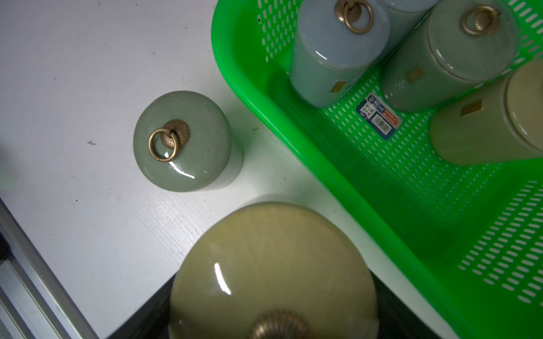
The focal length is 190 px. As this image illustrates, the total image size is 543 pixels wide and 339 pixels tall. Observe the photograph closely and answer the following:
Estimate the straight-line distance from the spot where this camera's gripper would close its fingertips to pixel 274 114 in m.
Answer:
0.101

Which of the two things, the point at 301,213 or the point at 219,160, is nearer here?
the point at 301,213

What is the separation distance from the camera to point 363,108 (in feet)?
0.810

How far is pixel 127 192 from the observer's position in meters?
0.233

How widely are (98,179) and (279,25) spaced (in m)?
0.272

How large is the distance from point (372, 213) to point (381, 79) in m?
0.184

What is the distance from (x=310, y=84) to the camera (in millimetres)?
198

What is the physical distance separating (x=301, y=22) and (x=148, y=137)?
0.153m

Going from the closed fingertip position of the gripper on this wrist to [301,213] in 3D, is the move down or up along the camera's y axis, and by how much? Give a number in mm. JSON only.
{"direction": "up", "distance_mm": 34}

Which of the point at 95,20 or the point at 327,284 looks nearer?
the point at 327,284

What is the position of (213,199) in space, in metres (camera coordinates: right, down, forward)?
(-0.072, 0.036, 0.234)

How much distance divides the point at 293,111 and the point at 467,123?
18.1cm

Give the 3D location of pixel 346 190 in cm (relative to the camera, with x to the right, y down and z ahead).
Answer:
(5.7, 1.6, 14.4)

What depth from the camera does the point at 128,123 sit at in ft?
0.788

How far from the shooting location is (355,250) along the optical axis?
7.2 cm

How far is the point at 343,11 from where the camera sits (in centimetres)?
14.8

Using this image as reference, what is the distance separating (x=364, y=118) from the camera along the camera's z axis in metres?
0.245

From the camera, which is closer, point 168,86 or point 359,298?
point 359,298

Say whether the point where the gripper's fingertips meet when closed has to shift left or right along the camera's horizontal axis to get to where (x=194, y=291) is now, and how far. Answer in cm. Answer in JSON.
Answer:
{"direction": "left", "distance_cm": 2.8}

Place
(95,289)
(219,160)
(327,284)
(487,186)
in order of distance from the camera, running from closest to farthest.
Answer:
(327,284) < (219,160) < (95,289) < (487,186)

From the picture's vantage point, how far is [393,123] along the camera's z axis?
0.247 m

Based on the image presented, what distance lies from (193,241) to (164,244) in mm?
35

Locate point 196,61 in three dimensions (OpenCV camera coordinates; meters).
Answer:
(-0.098, -0.130, 0.250)

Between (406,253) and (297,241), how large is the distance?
12.1cm

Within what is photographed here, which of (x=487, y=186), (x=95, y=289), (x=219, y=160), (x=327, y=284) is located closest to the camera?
(x=327, y=284)

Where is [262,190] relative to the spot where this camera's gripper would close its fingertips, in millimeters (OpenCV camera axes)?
(-12, -24, 142)

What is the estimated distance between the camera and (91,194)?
232mm
